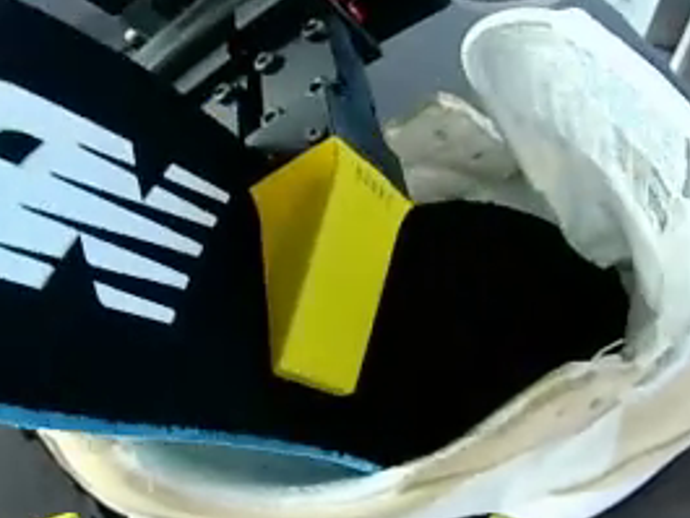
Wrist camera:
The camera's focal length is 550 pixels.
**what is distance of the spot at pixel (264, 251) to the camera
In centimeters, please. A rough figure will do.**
9 centimeters

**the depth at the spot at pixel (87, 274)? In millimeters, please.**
63 millimeters

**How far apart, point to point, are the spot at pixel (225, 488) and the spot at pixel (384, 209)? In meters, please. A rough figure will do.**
0.07 meters

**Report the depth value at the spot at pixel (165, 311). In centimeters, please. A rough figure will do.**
7 centimeters

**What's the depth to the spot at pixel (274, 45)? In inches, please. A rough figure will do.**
5 inches

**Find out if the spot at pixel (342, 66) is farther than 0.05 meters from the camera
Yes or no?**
yes

